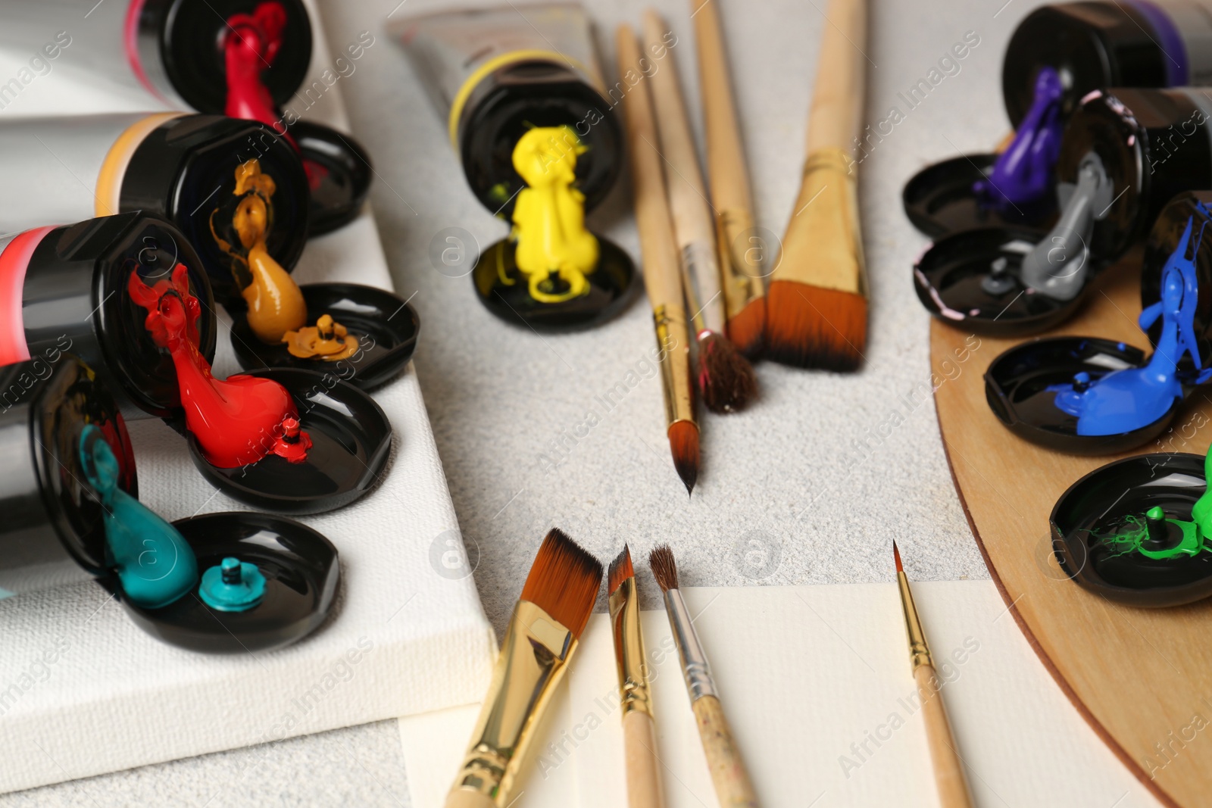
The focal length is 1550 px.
(1) The gold ferrule @ x=826, y=228 and the squeezed yellow paint @ x=270, y=274: distance?
Options: 0.13 meters | 0.09 meters
Solution: 0.13 meters
(2) Out of the round paintbrush @ x=660, y=258 and the squeezed blue paint @ x=136, y=533, which one is the farther away?
Options: the round paintbrush | the squeezed blue paint
Solution: the round paintbrush
(3) What's the camera's distance to the gold ferrule @ x=826, y=228?
Options: 0.36 meters | 0.20 meters
Solution: 0.36 meters
(4) Please tell me the depth of the squeezed red paint @ x=212, y=400 as seen from the camera.
Options: 0.53 meters | 0.28 meters
Solution: 0.28 meters
